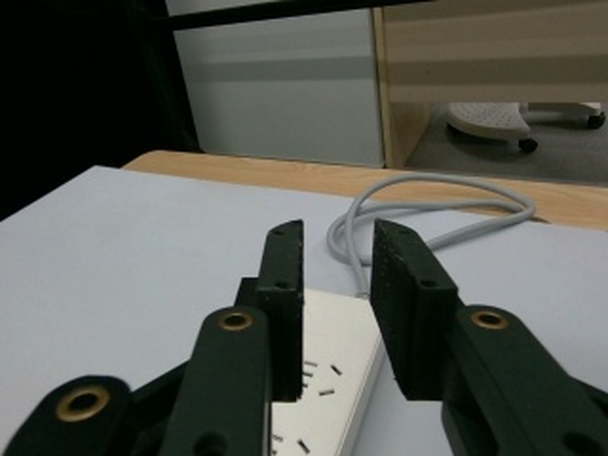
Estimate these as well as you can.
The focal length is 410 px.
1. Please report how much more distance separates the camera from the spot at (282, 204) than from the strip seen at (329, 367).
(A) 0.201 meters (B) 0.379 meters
A
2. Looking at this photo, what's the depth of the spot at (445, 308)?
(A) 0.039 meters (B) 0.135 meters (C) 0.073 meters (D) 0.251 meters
C
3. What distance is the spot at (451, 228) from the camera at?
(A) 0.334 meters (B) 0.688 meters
A
